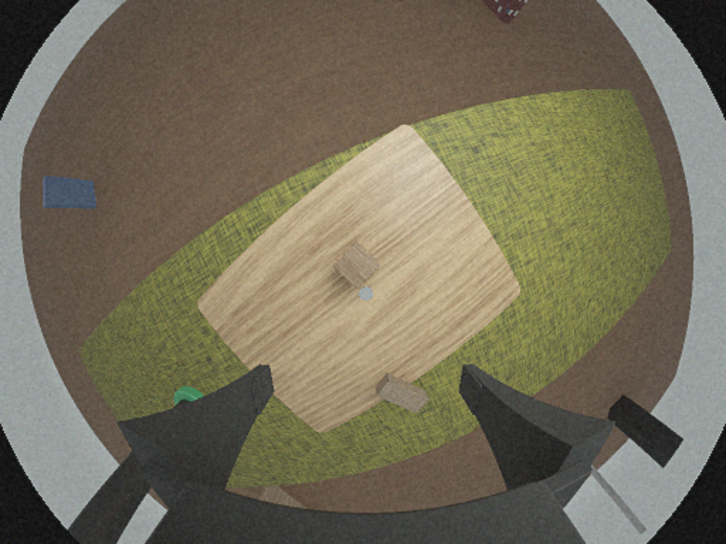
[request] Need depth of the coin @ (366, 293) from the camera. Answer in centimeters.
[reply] About 32.4 centimeters.
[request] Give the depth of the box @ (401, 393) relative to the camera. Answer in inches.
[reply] The camera is 12.8 inches from the box @ (401, 393).
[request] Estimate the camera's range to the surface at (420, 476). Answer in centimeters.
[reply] Approximately 127.0 centimeters.
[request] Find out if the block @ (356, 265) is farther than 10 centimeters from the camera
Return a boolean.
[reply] True
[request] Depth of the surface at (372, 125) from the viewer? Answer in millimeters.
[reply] The camera is 945 millimeters from the surface at (372, 125).
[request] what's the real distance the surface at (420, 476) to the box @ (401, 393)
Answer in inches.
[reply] Roughly 63.9 inches.
